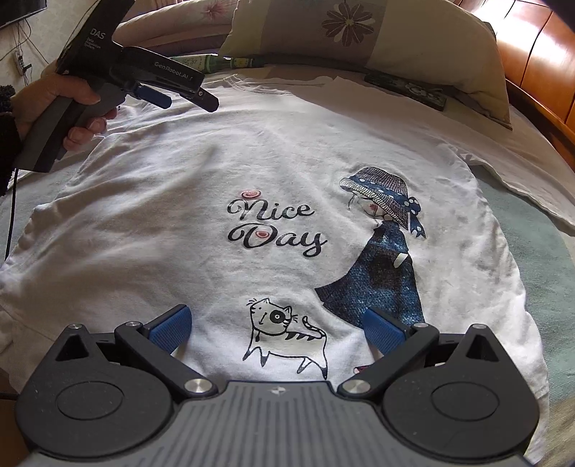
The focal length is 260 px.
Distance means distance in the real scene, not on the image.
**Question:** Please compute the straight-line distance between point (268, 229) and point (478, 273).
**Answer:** 164 mm

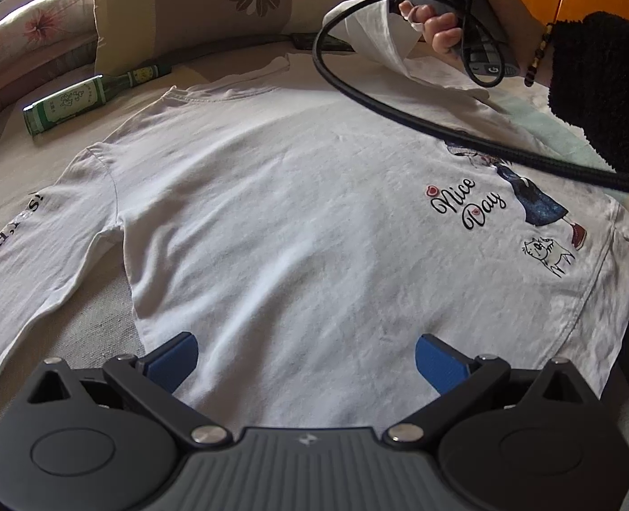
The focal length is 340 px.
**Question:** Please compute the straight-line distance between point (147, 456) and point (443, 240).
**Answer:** 228 mm

